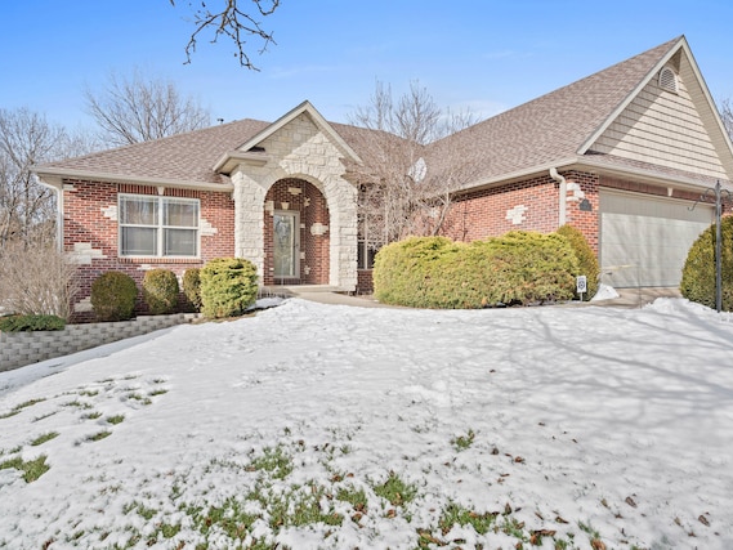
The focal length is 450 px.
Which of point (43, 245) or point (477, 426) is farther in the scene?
point (43, 245)

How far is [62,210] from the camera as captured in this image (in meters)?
11.3

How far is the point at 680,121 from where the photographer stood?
13.0 metres

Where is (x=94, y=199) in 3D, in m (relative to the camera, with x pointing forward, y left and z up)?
(11.69, 6.88, 1.93)

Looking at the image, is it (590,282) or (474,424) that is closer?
(474,424)

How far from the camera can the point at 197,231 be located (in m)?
12.7

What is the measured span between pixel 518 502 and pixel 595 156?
10249 millimetres

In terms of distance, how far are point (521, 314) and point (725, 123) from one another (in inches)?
638

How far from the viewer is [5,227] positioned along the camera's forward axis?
2053 centimetres

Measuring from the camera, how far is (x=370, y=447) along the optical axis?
344cm

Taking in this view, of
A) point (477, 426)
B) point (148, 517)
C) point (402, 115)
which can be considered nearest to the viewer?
point (148, 517)

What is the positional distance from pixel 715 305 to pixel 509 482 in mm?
7807

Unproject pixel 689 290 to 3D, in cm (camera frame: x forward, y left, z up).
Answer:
(876, -637, -30)

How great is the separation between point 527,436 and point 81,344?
32.1ft

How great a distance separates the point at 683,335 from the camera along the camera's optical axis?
5676mm

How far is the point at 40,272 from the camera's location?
10.2 m

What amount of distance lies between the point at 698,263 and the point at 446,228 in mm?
6895

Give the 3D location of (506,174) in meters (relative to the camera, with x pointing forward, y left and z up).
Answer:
(11.62, -3.63, 2.60)

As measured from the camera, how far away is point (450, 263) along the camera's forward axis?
902 cm

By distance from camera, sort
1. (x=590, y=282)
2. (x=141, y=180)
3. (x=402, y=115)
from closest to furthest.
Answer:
(x=590, y=282) → (x=141, y=180) → (x=402, y=115)

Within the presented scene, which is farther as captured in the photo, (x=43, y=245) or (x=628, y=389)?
(x=43, y=245)

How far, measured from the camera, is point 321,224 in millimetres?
14435

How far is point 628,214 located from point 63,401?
1272 cm
